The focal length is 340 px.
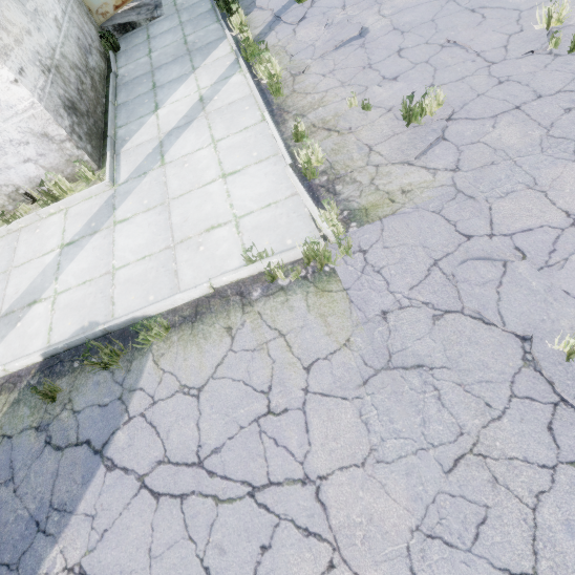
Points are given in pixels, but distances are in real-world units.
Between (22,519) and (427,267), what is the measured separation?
503 centimetres

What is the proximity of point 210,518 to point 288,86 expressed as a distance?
666 cm

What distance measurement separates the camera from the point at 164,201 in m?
5.45

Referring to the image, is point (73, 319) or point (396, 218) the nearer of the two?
point (396, 218)

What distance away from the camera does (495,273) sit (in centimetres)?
340

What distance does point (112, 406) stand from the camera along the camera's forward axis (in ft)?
12.5

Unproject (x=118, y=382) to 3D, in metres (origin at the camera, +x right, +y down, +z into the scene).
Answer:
(-2.03, 1.13, 3.96)

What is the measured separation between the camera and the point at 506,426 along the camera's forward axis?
2816 millimetres

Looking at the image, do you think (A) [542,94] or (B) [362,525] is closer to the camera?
(B) [362,525]

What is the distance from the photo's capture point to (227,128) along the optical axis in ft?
19.8

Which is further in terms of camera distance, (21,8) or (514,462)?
(21,8)

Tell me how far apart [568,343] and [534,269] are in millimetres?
773

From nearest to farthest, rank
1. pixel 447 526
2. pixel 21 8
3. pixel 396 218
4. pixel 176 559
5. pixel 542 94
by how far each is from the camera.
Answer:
pixel 447 526 → pixel 176 559 → pixel 396 218 → pixel 542 94 → pixel 21 8

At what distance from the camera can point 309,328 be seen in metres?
3.69

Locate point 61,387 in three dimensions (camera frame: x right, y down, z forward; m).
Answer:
(-2.83, 1.25, 4.14)

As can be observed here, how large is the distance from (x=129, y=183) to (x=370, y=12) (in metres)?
5.87

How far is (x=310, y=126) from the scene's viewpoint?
544 cm

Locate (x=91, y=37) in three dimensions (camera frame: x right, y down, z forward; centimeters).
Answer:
(-522, -667, 877)

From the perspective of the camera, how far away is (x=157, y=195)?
558 centimetres

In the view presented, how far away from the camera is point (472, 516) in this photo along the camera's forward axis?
102 inches

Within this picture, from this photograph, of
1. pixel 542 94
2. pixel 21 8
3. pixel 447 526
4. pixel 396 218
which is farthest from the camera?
pixel 21 8

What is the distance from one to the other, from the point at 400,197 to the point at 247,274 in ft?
7.07

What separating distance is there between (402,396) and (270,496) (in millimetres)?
1488
